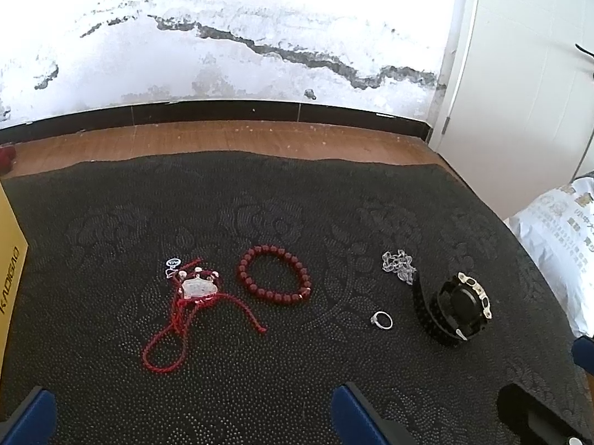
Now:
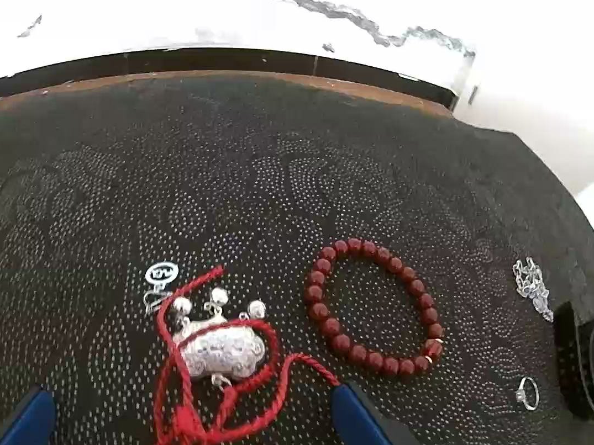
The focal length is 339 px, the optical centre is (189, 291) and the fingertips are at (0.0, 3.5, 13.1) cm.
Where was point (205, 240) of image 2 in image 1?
[193, 249]
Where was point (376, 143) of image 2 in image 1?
[295, 193]
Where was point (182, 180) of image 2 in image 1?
[182, 221]
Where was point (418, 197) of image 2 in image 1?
[315, 223]
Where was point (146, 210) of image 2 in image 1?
[165, 236]
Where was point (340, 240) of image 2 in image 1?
[257, 246]
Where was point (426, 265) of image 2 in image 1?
[310, 257]
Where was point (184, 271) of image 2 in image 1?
[183, 261]
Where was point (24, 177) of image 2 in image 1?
[96, 218]
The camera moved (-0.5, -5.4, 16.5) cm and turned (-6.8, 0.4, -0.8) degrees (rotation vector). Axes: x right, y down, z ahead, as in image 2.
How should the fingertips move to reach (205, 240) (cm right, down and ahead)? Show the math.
Same point in image 1: (193, 249)
Lens distortion: too large to triangulate
Depth by eye ≈ 14.7 cm
Right of the camera = (x - centre x) × depth / focal length = (205 - 189) × 14.7 / 339 = 0.7 cm
Down from the camera = (y - centre y) × depth / focal length = (240 - 291) × 14.7 / 339 = -2.2 cm
Offset = (right, down, depth) - fingertips = (0.7, -2.2, 14.7) - (0.0, 3.5, 13.1) = (0.7, -5.7, 1.6) cm
Between the fingers? no
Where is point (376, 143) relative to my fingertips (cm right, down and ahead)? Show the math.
Same point in image 1: (295, 193)
Lens distortion: too large to triangulate
Depth by eye ≈ 19.2 cm
Right of the camera ≈ 12.9 cm
Down from the camera ≈ -10.2 cm
Offset = (right, down, depth) - fingertips = (12.9, -10.2, 19.2) - (0.0, 3.5, 13.1) = (12.9, -13.7, 6.1) cm
Between the fingers? no
